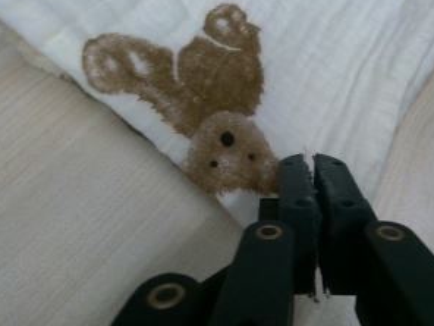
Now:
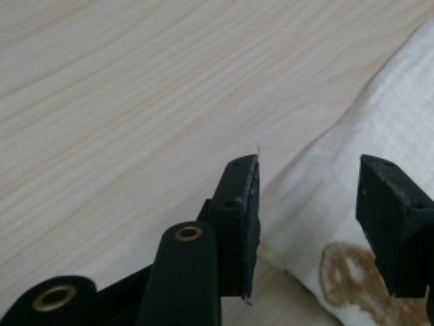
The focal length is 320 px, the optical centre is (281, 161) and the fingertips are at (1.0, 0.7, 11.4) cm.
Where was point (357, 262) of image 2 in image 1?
[143, 56]
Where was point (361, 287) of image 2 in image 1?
[145, 79]
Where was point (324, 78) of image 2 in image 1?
out of view
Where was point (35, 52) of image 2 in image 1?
out of view
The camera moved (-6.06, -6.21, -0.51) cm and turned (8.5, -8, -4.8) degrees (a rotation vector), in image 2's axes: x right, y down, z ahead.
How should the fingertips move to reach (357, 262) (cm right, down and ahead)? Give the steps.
Match in image 1: (143, 56)
Lens distortion: small
Without the rotation = (143, 56) rotated by (-8.5, 8, 4.8) degrees = (204, 102)
Shift in y = 102 - 262 = -160 px
Pixels from centre = 102 - 161 = -59 px
Depth = (focal length * move down - pixels from centre * move ahead) / shift = (320 * (-6.21) - (-59) * (-0.51)) / (-160) = (-1987.2 - 30.09) / (-160) = -2017.29 / (-160) = 12.6 cm
Right of the camera = (x - centre x) * depth / focal length = (357 - 281) * 12.6 / 320 = 3.0 cm
Down from the camera = (y - centre y) * depth / focal length = (262 - 161) * 12.6 / 320 = 4.0 cm
Offset = (right, down, depth) - fingertips = (3.0, 4.0, 12.6) - (1.0, 0.7, 11.4) = (2.0, 3.3, 1.2) cm
Between the fingers? no
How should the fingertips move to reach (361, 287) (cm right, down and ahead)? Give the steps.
Match in image 1: (145, 79)
Lens distortion: small
Without the rotation = (145, 79) rotated by (-8.5, 8, 4.8) degrees = (203, 122)
Shift in y = 122 - 287 = -165 px
Pixels from centre = 122 - 161 = -39 px
Depth = (focal length * move down - pixels from centre * move ahead) / shift = (320 * (-6.21) - (-39) * (-0.51)) / (-165) = (-1987.2 - 19.89) / (-165) = -2007.09 / (-165) = 12.2 cm
Right of the camera = (x - centre x) * depth / focal length = (361 - 281) * 12.2 / 320 = 3.0 cm
Down from the camera = (y - centre y) * depth / focal length = (287 - 161) * 12.2 / 320 = 4.8 cm
Offset = (right, down, depth) - fingertips = (3.0, 4.8, 12.2) - (1.0, 0.7, 11.4) = (2.0, 4.1, 0.8) cm
Between the fingers? no
